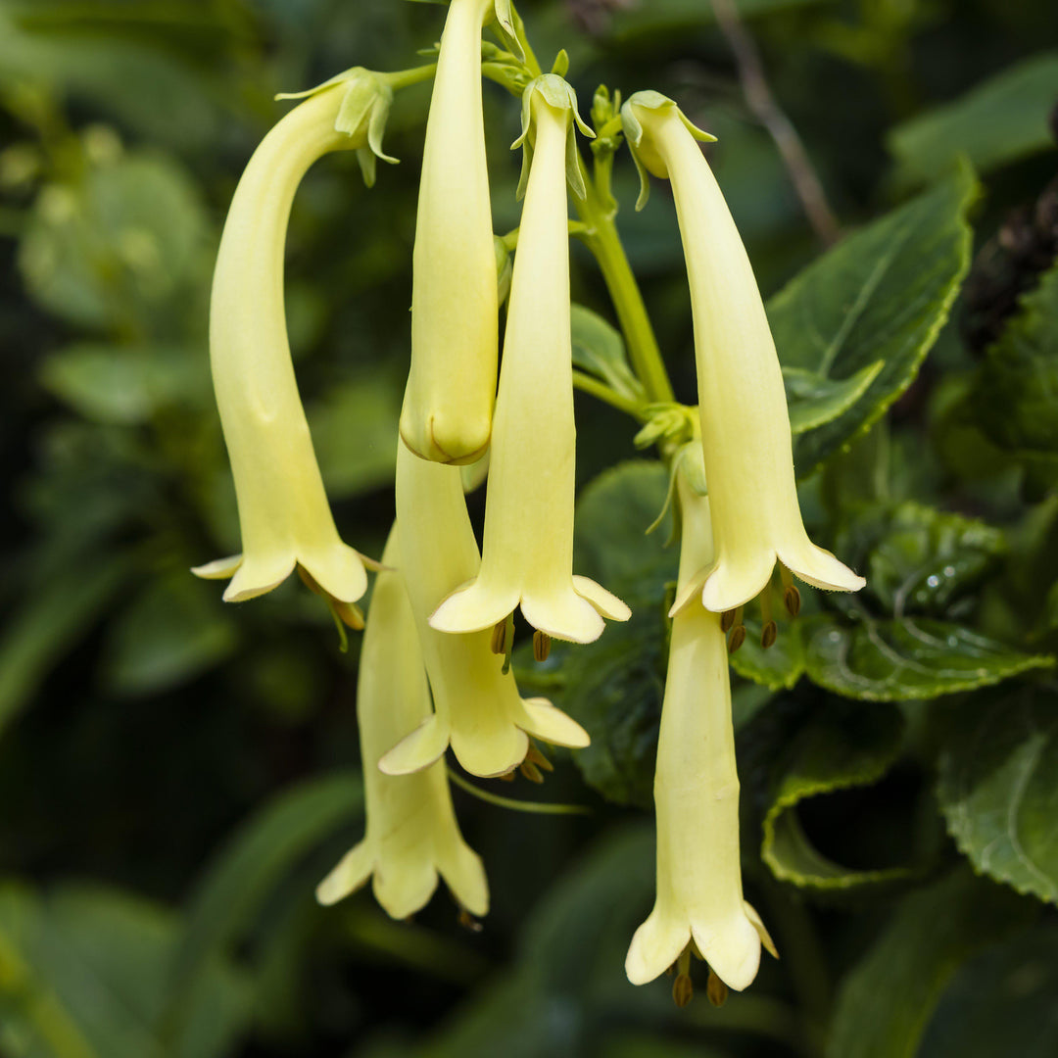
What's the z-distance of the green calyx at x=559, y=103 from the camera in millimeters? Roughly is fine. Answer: Maybe 125 millimetres.
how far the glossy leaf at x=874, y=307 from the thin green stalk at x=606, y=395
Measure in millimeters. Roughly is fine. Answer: Roughly 31 millimetres.
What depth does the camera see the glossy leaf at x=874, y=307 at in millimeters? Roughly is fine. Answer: I'd estimate 155 millimetres.
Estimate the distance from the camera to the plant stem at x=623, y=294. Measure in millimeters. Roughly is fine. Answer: 138 millimetres from the camera.
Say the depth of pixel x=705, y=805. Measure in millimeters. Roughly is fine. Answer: It's 128 millimetres away.
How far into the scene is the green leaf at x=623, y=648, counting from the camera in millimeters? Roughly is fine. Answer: About 147 millimetres from the camera.
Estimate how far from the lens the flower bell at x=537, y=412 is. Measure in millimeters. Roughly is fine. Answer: Roughly 121 millimetres from the viewpoint.
